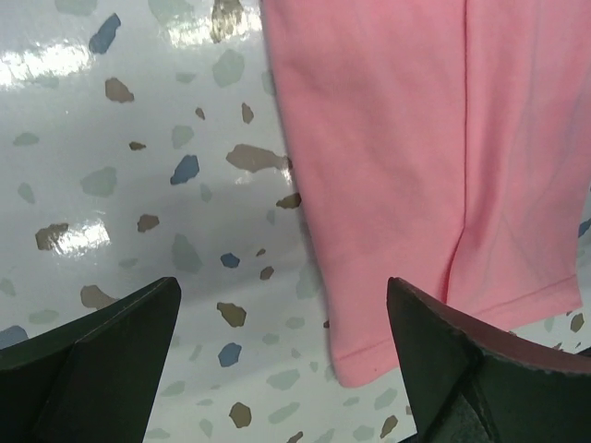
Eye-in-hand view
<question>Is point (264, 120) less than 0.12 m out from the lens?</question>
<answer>No</answer>
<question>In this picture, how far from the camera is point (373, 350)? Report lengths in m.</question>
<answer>I'd say 0.223 m.</answer>
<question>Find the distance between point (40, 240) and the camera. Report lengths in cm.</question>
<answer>Point (40, 240) sits about 15.0 cm away.</answer>
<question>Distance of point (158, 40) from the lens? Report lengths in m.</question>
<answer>It's 0.139 m away.</answer>
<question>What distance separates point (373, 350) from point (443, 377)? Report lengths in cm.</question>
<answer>The distance is about 13.8 cm.</answer>
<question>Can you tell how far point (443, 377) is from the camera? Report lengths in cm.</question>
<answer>Roughly 9.1 cm.</answer>
